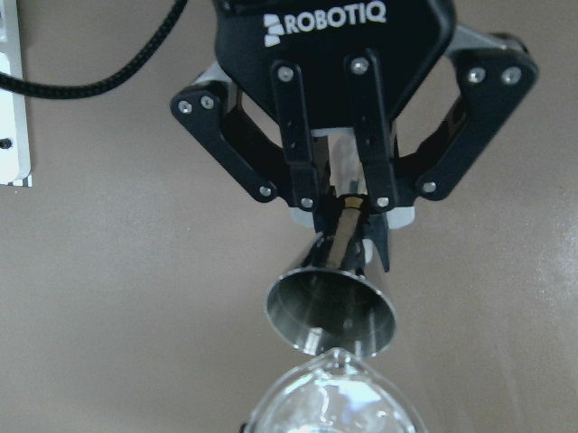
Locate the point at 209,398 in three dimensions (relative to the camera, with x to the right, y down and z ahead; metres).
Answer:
(-0.085, 0.193, 0.439)

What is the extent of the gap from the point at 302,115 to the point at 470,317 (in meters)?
0.282

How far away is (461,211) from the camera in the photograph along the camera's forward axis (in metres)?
0.338

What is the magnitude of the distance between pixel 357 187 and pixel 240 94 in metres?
0.064

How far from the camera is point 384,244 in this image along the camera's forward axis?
0.178 meters

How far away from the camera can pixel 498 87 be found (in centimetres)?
12.8

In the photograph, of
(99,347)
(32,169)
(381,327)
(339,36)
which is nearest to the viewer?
(339,36)

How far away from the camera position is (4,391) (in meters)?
0.513

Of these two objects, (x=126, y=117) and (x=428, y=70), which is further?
(x=126, y=117)

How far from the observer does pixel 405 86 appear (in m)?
0.136

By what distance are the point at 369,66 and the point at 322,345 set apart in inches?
4.03

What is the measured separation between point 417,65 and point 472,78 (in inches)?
0.67

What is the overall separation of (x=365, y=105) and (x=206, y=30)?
266 millimetres

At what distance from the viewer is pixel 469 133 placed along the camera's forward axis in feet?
0.457

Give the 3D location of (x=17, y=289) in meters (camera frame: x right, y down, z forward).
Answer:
(-0.309, 0.084, 0.472)

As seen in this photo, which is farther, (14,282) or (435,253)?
(14,282)

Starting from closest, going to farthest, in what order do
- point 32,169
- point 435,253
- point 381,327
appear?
point 381,327, point 435,253, point 32,169

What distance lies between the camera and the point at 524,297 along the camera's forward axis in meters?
0.341

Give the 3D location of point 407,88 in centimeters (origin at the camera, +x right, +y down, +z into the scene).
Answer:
(3.8, -4.1, 13.6)

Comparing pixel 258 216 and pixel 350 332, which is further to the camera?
pixel 258 216

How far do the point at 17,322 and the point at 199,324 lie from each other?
23.2 cm

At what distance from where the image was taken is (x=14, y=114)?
40.7 cm

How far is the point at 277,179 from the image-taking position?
17.7 centimetres
